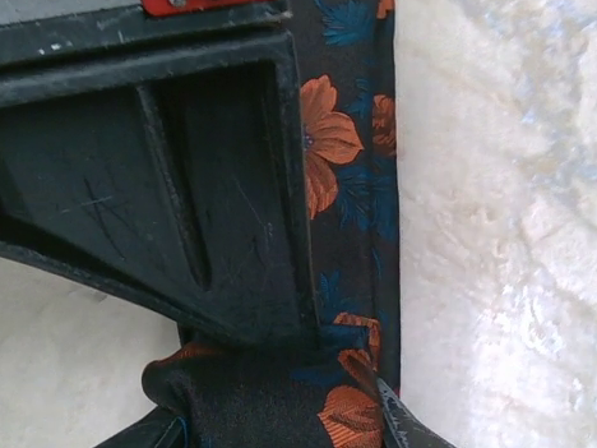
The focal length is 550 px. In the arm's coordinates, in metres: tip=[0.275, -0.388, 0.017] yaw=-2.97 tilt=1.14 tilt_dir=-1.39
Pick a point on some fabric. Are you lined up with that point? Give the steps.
Fabric: pixel (276, 406)
Going straight down, the gripper lands at: (291, 388)
Offset right in the picture ≈ -0.001 m
Offset up in the picture ≈ -0.008 m
Picture right, in the arm's axes = (cos(yaw), sin(yaw)) = (cos(-2.97), sin(-2.97)) = (-0.985, -0.171)
Picture up, in the arm's axes = (-sin(yaw), cos(yaw)) = (0.171, -0.985)
Move = offset right * picture right + offset up * picture up = -0.001 * (-0.985, -0.171) + (-0.008) * (0.171, -0.985) = (0.000, 0.008) m
New position = tip + move = (0.275, -0.388) + (0.000, 0.008) = (0.275, -0.380) m
Length of the move = sqrt(0.000^2 + 0.008^2) = 0.008 m
Lined up (within 0.02 m)? 0.008 < 0.02, so yes
